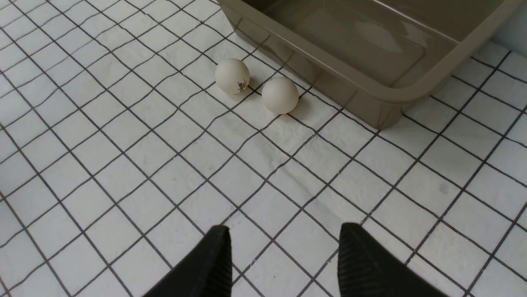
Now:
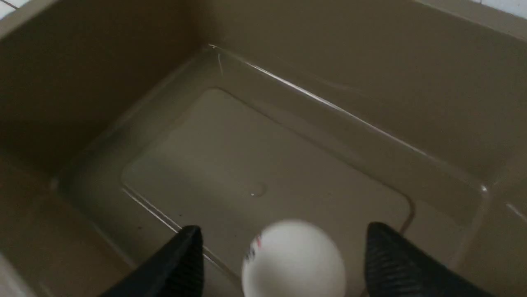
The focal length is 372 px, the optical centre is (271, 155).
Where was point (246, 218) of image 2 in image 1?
[335, 54]
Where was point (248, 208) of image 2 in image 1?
[337, 51]
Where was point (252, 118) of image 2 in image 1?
[341, 13]
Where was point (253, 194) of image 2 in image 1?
[339, 45]
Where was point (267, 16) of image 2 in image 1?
out of view
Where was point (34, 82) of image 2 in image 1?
out of view
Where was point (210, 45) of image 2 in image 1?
out of view
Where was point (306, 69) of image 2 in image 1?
out of view
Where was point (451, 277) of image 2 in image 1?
on the gripper
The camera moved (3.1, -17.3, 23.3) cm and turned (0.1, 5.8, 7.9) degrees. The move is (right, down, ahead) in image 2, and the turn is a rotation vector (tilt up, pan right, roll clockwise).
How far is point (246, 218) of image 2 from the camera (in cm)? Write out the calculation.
Same point in image 1: (335, 54)
Lens distortion: small
With the camera's turn undone = (335, 54) rotated by (-0.1, -5.8, -7.9) degrees = (283, 51)
Disparity in y = 51 - 218 = -167 px
Pixels from centre = 51 - 155 = -104 px
Depth = (focal length · move down - pixels from centre · move ahead) / disparity = (372 · (-17.3) - (-104) · 23.3) / (-167) = (-6435.6 - (-2423.2)) / (-167) = -4012.4 / (-167) = 24.0 cm
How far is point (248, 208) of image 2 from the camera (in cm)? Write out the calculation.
Same point in image 1: (337, 51)
Lens distortion: small
With the camera's turn undone = (337, 51) rotated by (-0.1, -5.8, -7.9) degrees = (284, 47)
Disparity in y = 47 - 208 = -161 px
Pixels from centre = 47 - 155 = -108 px
Depth = (focal length · move down - pixels from centre · move ahead) / disparity = (372 · (-17.3) - (-108) · 23.3) / (-161) = (-6435.6 - (-2516.4)) / (-161) = -3919.2 / (-161) = 24.3 cm
